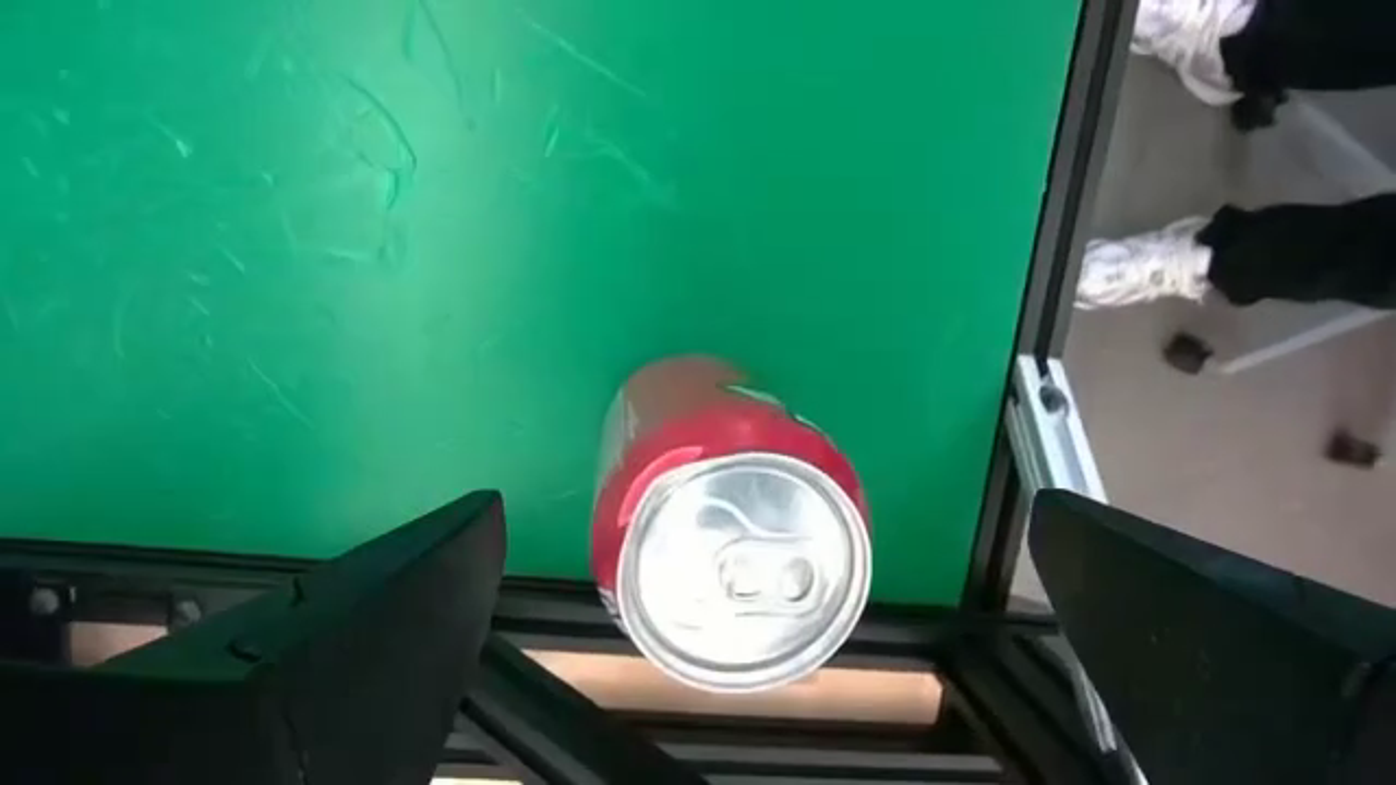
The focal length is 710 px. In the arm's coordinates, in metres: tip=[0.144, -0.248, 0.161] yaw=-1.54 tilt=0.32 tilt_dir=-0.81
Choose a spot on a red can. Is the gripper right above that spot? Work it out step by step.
Red can: at (731, 535)
Where the gripper would land: (729, 485)
Offset right in the image ~ 0.000 m
Offset up in the image ~ -0.009 m
Image right, in the arm's axes = (cos(yaw), sin(yaw)) = (cos(-1.54), sin(-1.54)) = (0.031, -1.000)
Image up, in the arm's axes = (-sin(yaw), cos(yaw)) = (1.000, 0.031)
Move = offset right * image right + offset up * image up = 0.000 * (0.031, -1.000) + (-0.009) * (1.000, 0.031) = (-0.009, 0.000) m
Goal = tip + move = (0.144, -0.248) + (-0.009, 0.000) = (0.135, -0.248) m
Length of the move = sqrt((-0.009)**2 + 0.000**2) = 0.009 m
Lined up (within 0.02 m)? 0.009 < 0.02, so yes
